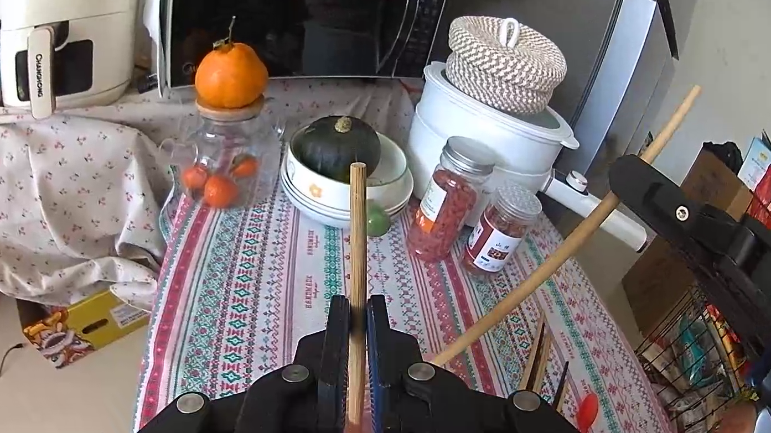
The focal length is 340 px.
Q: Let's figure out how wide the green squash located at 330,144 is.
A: Somewhere near 4.1 in.
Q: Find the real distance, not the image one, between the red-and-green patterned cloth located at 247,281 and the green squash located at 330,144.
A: Somewhere around 7.0 in.
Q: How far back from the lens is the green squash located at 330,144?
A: Estimated at 15.0 in.
